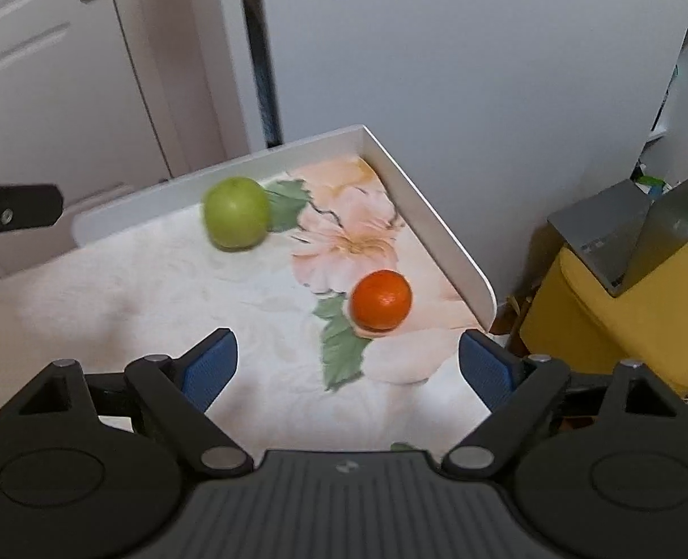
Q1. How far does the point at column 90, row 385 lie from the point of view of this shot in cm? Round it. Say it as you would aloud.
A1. Eight centimetres.

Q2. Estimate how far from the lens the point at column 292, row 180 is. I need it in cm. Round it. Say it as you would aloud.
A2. Thirty-five centimetres.

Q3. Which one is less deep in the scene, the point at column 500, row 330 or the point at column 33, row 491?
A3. The point at column 33, row 491.

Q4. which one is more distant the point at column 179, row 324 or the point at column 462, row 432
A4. The point at column 179, row 324.

